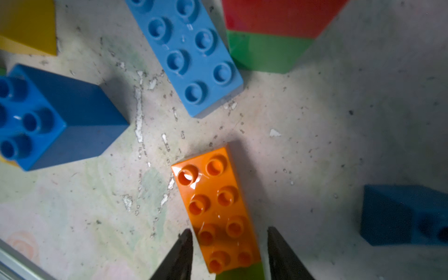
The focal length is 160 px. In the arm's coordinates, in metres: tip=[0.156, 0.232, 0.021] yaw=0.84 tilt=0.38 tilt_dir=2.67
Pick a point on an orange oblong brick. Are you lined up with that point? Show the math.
Orange oblong brick: at (216, 208)
Going straight down, the gripper lands at: (227, 235)
Offset right in the image ≈ -0.005 m
Offset up in the image ≈ 0.021 m
Image right, in the arm's axes = (cos(yaw), sin(yaw)) = (cos(0.84), sin(0.84)) = (0.667, 0.745)
Image up, in the arm's axes = (-sin(yaw), cos(yaw)) = (-0.745, 0.667)
Move = offset right × image right + offset up × image up = -0.005 × (0.667, 0.745) + 0.021 × (-0.745, 0.667) = (-0.019, 0.010) m
New position = tip + move = (0.156, 0.232) + (-0.019, 0.010) = (0.137, 0.242) m
Distance to move = √((-0.019)² + 0.010²) = 0.021 m
Lined up (within 0.02 m)? 0.021 ≥ 0.02, so no
